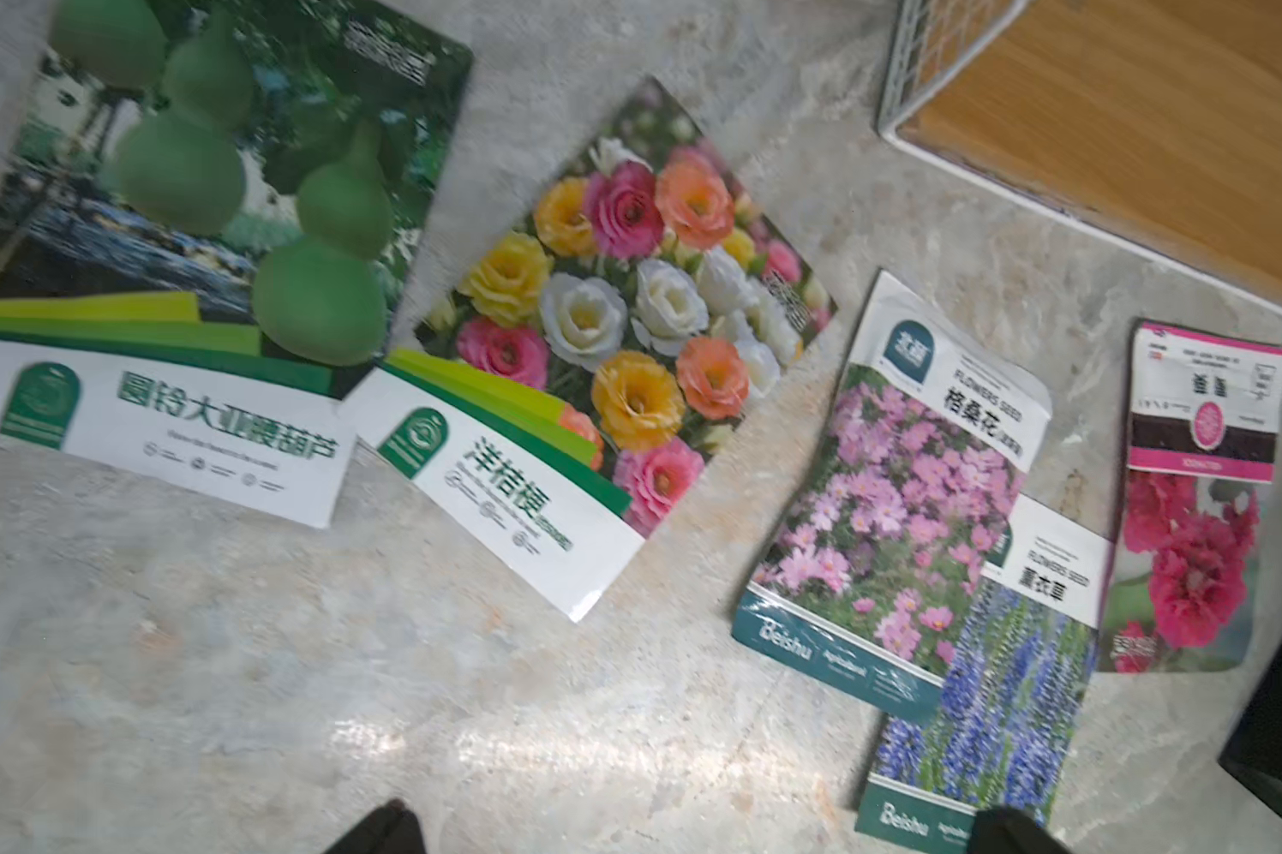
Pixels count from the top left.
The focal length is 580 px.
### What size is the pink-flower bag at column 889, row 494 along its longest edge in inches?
6.5

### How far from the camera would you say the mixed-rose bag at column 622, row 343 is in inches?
9.3

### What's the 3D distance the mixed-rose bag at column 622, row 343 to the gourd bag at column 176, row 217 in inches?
6.1

